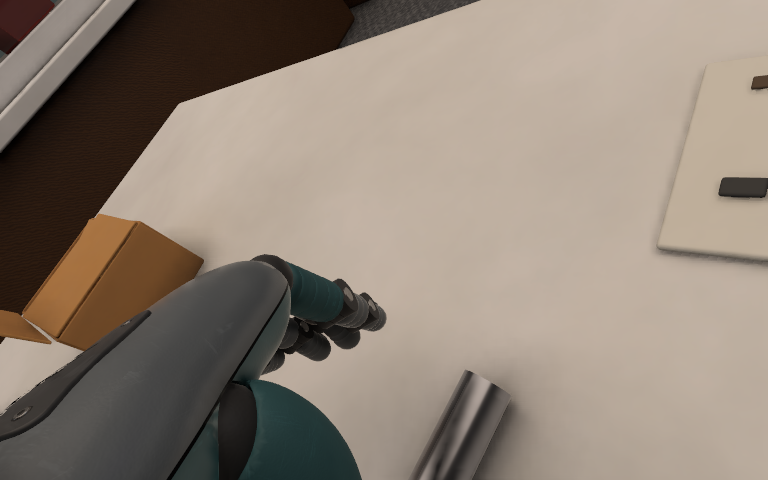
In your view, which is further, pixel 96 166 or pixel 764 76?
pixel 96 166

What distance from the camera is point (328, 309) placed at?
0.17 m

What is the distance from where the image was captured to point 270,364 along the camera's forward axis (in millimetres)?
205

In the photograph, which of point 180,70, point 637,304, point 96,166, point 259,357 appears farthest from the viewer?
point 180,70

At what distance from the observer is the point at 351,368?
0.29 meters

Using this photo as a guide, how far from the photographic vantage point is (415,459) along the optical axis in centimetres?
23.7

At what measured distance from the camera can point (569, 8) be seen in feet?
1.22

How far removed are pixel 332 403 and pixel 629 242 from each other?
0.667 feet

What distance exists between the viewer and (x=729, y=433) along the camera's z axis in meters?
0.17

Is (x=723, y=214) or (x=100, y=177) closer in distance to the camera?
(x=723, y=214)

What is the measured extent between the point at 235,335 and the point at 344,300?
0.253 ft

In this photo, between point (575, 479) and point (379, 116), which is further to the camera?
point (379, 116)

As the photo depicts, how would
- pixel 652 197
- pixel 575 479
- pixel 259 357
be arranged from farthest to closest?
pixel 652 197 → pixel 575 479 → pixel 259 357

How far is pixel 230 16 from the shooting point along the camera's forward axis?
2286 mm

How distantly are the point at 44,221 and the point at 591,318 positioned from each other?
2.11 metres

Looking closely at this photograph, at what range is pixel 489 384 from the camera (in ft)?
0.69

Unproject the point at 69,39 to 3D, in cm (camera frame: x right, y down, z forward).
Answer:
(-129.7, -82.7, 180.9)

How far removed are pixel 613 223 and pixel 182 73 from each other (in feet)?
7.59

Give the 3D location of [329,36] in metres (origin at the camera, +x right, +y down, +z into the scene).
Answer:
(-0.346, -1.293, 2.788)

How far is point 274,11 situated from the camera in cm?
248.0

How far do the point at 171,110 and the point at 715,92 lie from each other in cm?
226.2

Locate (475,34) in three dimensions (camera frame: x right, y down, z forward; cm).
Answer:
(9.0, -20.1, 43.0)

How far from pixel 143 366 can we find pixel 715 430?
207 mm
